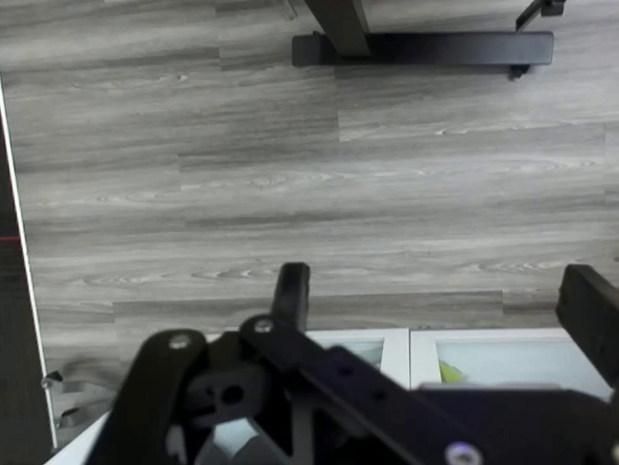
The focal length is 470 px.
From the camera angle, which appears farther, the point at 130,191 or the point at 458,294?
the point at 130,191

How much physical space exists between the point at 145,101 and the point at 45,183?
1.456ft

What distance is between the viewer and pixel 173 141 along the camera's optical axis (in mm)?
1510

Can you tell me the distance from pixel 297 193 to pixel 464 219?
0.507 meters

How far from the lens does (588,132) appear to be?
1.259m

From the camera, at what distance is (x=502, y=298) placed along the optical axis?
1369 millimetres

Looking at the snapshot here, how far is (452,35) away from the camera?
1.250 metres

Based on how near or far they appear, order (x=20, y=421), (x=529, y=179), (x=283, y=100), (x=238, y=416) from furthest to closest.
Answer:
(x=20, y=421), (x=283, y=100), (x=529, y=179), (x=238, y=416)

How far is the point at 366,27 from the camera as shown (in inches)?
45.81

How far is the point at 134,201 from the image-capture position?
1565 mm

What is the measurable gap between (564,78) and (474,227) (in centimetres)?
47.4

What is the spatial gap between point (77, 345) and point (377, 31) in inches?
55.42

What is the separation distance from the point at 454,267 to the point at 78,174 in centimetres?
122.9

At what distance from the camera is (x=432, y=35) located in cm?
126.4

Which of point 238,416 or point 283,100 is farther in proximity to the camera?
point 283,100

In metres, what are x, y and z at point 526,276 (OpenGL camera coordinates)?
(0.639, -0.130, -1.347)

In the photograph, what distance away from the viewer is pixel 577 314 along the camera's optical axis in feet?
0.473

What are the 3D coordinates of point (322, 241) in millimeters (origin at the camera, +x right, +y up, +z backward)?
(40, -27, -1457)

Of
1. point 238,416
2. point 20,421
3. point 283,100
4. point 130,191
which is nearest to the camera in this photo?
point 238,416

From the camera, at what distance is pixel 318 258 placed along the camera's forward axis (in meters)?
1.466

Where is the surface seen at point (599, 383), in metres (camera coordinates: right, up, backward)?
(0.771, -0.402, -1.203)

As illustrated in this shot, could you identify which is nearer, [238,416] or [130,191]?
[238,416]

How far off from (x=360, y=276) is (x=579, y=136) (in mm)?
741
